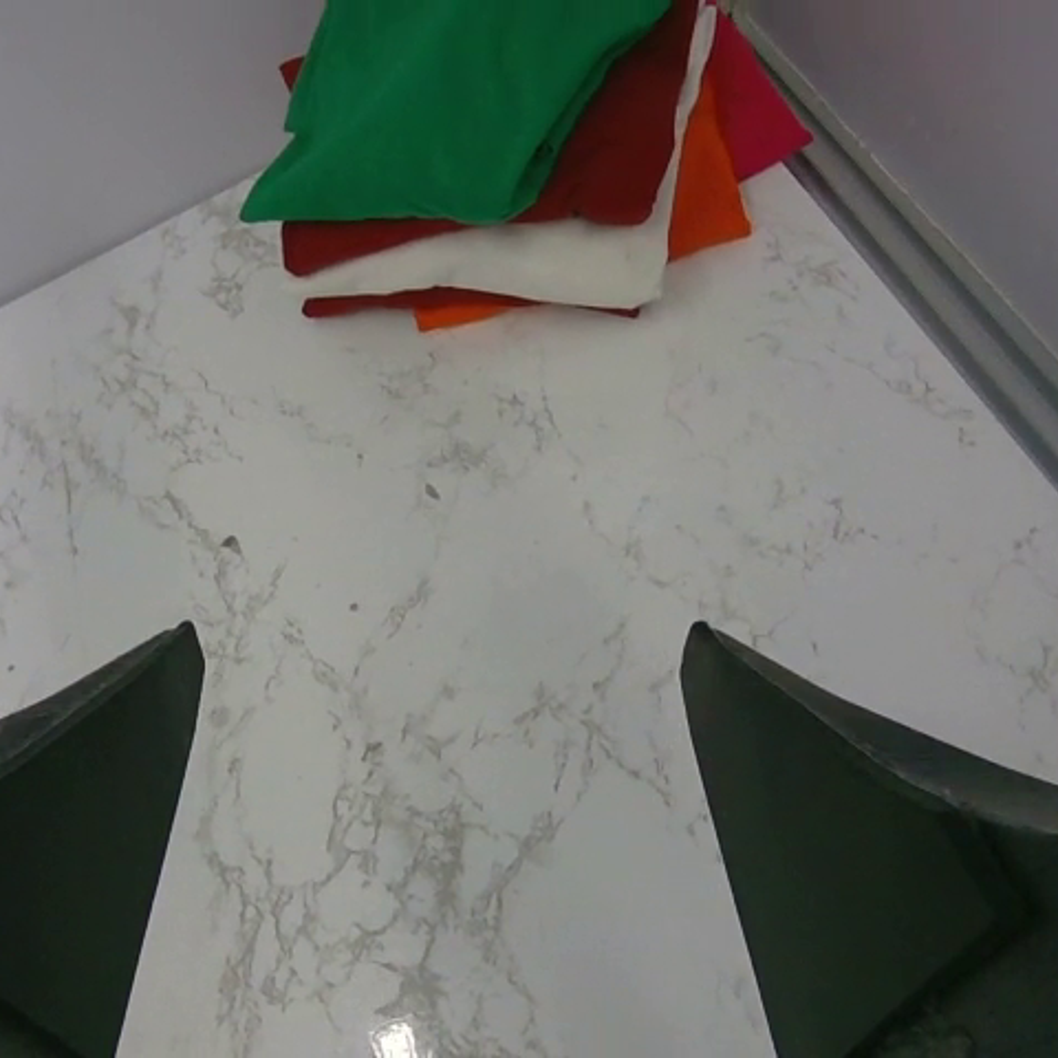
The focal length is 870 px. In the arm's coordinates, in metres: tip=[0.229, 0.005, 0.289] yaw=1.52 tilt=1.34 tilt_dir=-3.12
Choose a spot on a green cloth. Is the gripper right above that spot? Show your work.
Green cloth: at (435, 109)
Where the gripper would land: (629, 840)
Error right in the picture ≈ -0.047 m
Error up in the picture ≈ 0.334 m
Picture right, in the arm's axes = (cos(yaw), sin(yaw)) = (cos(1.52), sin(1.52)) = (0.051, 0.999)
Picture up, in the arm's axes = (-sin(yaw), cos(yaw)) = (-0.999, 0.051)
Move = error right × picture right + error up × picture up = -0.047 × (0.051, 0.999) + 0.334 × (-0.999, 0.051) = (-0.336, -0.030) m
New position = tip + move = (0.229, 0.005) + (-0.336, -0.030) = (-0.107, -0.025) m
Distance to move = √((-0.336)² + (-0.030)²) = 0.337 m
Lined up (within 0.02 m)? 0.337 ≥ 0.02, so no
